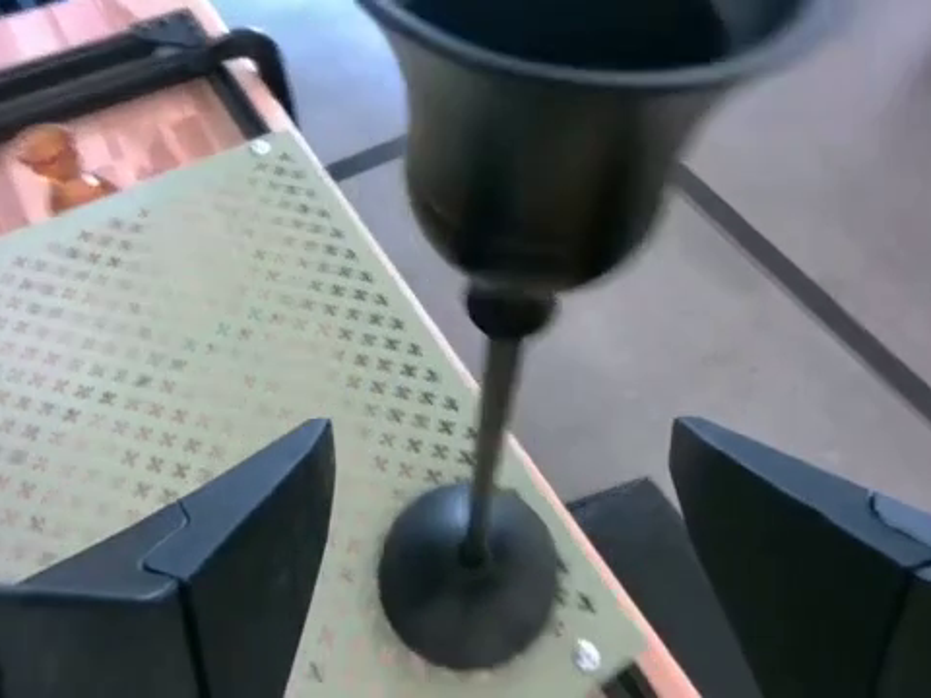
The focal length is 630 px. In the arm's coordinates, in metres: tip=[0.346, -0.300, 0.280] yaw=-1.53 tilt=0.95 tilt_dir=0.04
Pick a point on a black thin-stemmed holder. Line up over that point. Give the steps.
Black thin-stemmed holder: pixel (468, 561)
Going straight down, the gripper lands at: (485, 607)
Error right in the image ≈ -0.005 m
Error up in the image ≈ 0.014 m
Image right, in the arm's axes = (cos(yaw), sin(yaw)) = (cos(-1.53), sin(-1.53)) = (0.041, -0.999)
Image up, in the arm's axes = (-sin(yaw), cos(yaw)) = (0.999, 0.041)
Move = error right × image right + error up × image up = -0.005 × (0.041, -0.999) + 0.014 × (0.999, 0.041) = (0.014, 0.006) m
Target = tip + move = (0.346, -0.300) + (0.014, 0.006) = (0.360, -0.294) m
Distance to move = √(0.014² + 0.006²) = 0.015 m
Lined up before the move (within 0.02 m)? 0.015 < 0.02, so yes
